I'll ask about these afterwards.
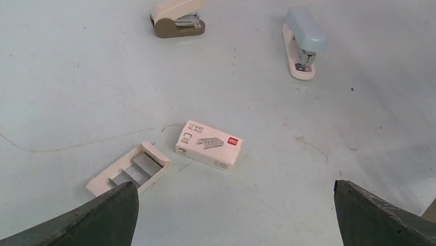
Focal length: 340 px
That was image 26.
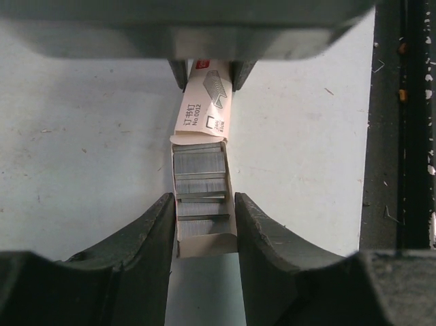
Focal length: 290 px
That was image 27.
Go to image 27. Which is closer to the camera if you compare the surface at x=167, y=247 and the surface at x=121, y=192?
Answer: the surface at x=167, y=247
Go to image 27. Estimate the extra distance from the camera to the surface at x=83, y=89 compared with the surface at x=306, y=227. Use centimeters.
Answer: 3.2 centimeters
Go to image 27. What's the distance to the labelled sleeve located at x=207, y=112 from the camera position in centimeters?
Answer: 16.3 centimeters
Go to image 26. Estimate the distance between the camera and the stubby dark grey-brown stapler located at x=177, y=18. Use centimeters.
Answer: 41.8 centimeters
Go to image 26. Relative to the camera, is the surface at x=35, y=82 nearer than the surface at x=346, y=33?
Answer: yes
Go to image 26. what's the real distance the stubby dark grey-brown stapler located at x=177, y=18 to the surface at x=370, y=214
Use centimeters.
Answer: 36.2 centimeters
